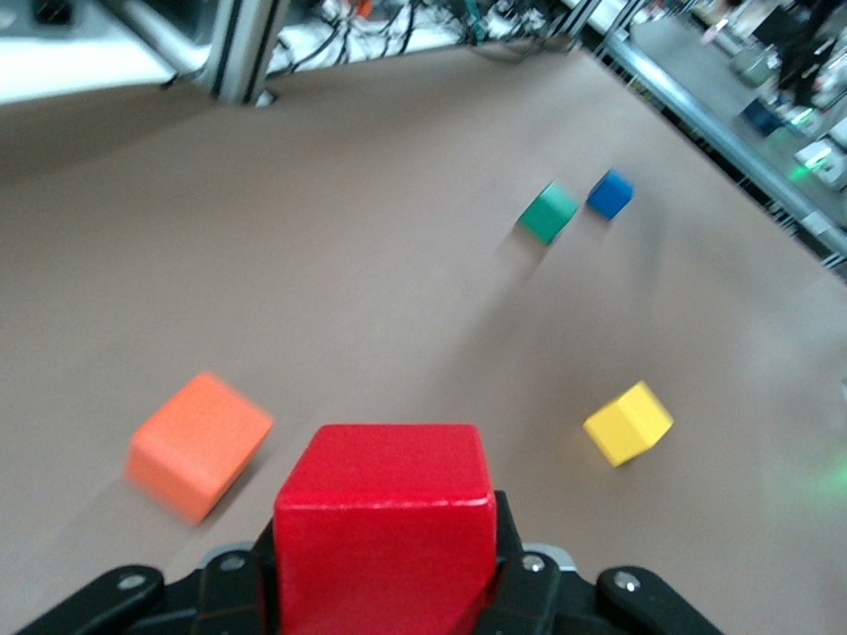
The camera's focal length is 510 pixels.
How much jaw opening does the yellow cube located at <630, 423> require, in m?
0.049 meters
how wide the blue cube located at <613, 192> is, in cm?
5.2 centimeters
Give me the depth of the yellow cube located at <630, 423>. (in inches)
17.9 inches
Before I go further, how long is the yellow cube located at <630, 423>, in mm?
70 millimeters
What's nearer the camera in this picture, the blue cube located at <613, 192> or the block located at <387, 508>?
the block
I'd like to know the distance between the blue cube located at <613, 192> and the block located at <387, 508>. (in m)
0.754 meters
